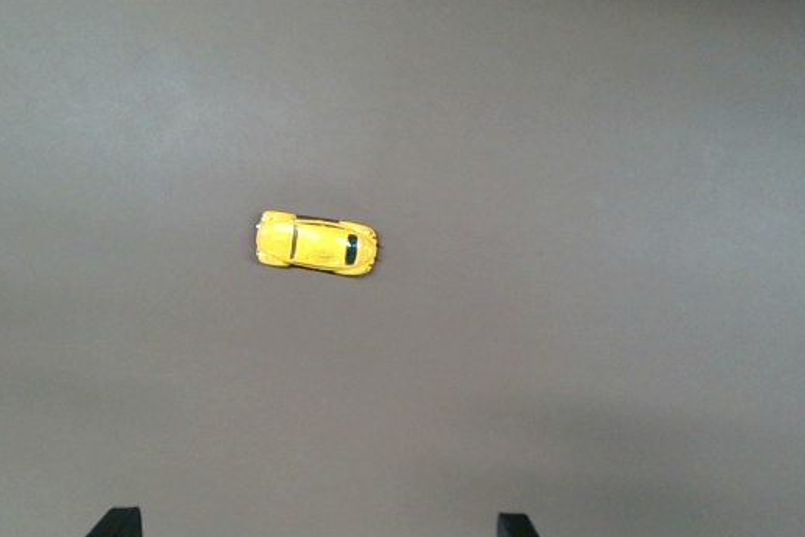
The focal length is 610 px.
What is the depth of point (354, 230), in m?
0.530
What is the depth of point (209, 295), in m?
0.559
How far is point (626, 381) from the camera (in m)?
0.550
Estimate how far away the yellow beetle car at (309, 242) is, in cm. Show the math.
Real size ~ 10.5 cm
Endpoints: (257, 236), (376, 251)
Size in the image = sqrt((376 - 257)**2 + (251 - 236)**2) = 120 px
Depth = focal length * real size / size in the image = 610 * 10.5 / 120 = 53.4 cm
